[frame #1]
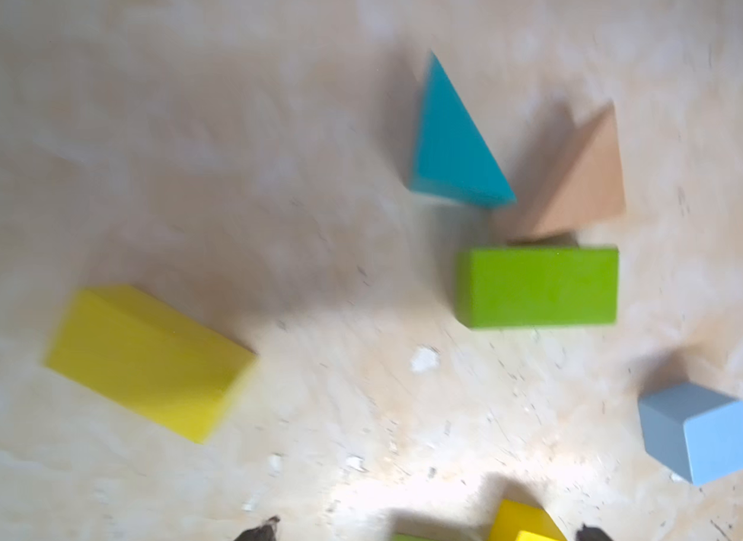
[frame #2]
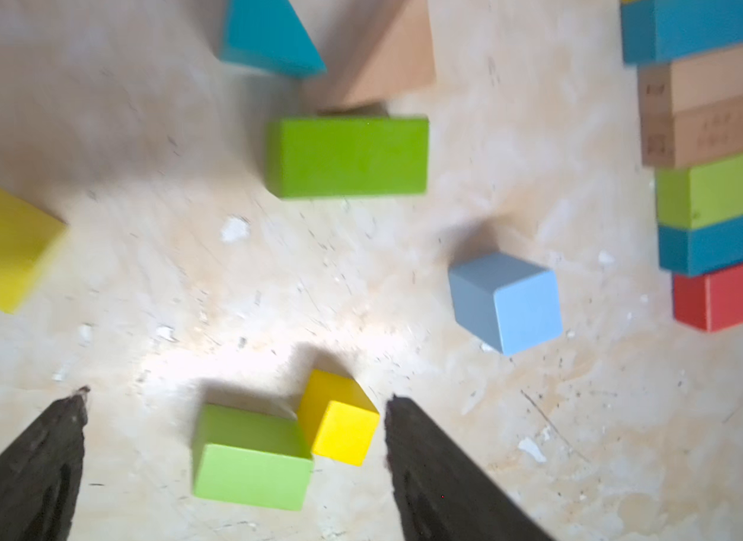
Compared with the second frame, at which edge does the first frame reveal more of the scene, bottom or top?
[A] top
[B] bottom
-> A
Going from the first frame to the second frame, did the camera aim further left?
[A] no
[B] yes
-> A
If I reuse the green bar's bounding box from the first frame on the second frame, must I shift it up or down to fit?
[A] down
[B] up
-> B
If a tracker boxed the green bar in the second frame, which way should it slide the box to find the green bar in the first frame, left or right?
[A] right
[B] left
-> A
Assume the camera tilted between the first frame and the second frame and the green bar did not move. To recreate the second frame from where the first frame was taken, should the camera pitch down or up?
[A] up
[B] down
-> B
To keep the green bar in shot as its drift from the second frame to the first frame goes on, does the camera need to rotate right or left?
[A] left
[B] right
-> B
